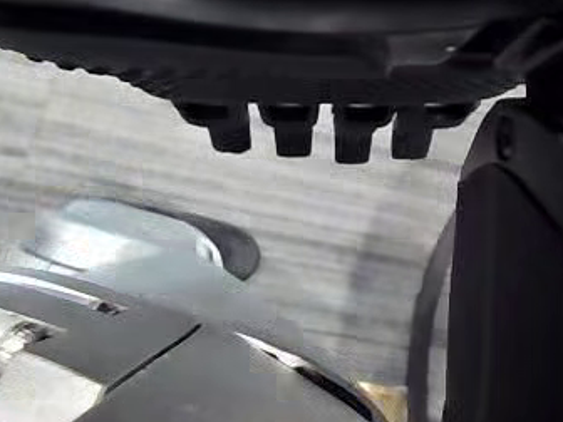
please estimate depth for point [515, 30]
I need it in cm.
About 5.5 cm
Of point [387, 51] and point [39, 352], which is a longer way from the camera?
Point [39, 352]
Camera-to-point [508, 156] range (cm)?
About 5.9 cm
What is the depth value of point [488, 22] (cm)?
About 5.4 cm
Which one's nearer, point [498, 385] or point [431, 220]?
Point [498, 385]
